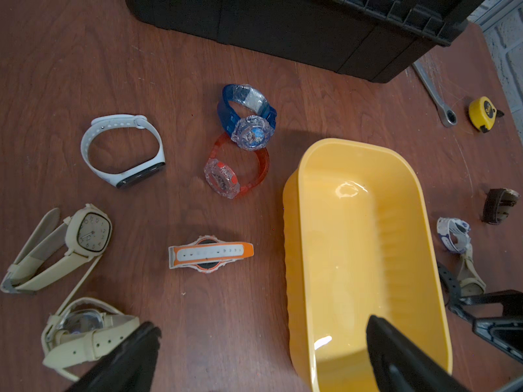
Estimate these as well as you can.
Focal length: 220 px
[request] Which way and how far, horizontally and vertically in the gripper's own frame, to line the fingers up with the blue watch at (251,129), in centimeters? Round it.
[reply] Left 1 centimeter, up 5 centimeters.
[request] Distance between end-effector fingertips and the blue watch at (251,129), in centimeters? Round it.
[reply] Approximately 17 centimeters.
